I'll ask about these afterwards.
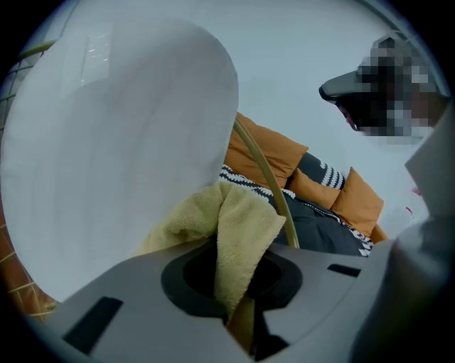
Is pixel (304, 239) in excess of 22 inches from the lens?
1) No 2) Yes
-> 1
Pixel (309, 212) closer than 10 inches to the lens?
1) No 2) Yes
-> 1
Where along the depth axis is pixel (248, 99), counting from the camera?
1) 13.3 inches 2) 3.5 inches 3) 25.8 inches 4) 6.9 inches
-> 3
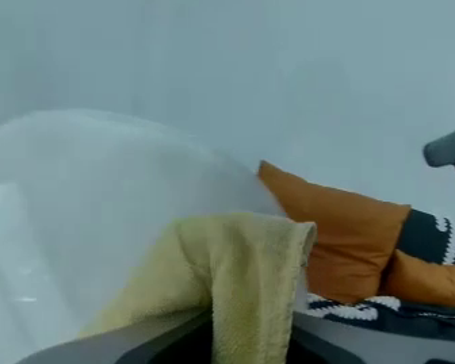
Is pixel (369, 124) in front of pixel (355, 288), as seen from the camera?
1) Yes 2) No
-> 2
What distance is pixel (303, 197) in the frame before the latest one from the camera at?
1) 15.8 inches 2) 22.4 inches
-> 2
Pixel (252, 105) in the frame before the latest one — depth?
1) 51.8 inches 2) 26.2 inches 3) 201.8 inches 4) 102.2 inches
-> 2
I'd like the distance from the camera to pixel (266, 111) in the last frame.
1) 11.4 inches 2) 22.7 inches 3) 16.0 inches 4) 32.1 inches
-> 4
